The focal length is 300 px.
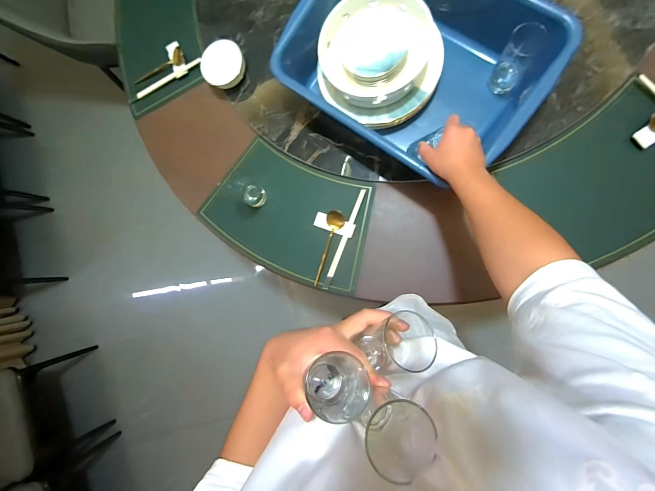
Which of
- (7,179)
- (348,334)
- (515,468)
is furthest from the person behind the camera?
(7,179)

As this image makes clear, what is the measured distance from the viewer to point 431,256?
73.7cm

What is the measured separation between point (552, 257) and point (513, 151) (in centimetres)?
41.6

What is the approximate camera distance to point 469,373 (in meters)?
0.325

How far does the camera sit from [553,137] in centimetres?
67.6

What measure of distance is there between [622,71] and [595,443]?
2.714ft

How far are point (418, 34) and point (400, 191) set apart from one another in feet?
1.134

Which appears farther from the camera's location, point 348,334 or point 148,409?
point 148,409

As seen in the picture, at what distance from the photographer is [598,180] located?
2.222 ft

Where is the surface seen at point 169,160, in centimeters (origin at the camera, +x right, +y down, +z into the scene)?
(-44.7, -24.1, 84.5)

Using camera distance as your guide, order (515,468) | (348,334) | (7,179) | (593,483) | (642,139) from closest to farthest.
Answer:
(593,483) < (515,468) < (348,334) < (642,139) < (7,179)

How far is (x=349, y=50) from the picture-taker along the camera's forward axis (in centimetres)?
68.9

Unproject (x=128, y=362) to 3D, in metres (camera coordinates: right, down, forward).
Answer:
(-1.220, 0.714, 1.831)

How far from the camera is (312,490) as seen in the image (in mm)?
260

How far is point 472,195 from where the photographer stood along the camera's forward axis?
466mm

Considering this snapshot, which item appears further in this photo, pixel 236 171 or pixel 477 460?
pixel 236 171

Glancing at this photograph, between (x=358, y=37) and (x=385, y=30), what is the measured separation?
0.061m

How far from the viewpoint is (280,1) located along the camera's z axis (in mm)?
818

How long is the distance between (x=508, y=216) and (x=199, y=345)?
2.223m

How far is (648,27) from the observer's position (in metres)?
0.643

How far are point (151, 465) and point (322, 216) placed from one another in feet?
6.283

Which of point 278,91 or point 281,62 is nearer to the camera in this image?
point 281,62

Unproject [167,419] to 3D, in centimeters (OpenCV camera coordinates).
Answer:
(-98.8, 107.5, 184.3)
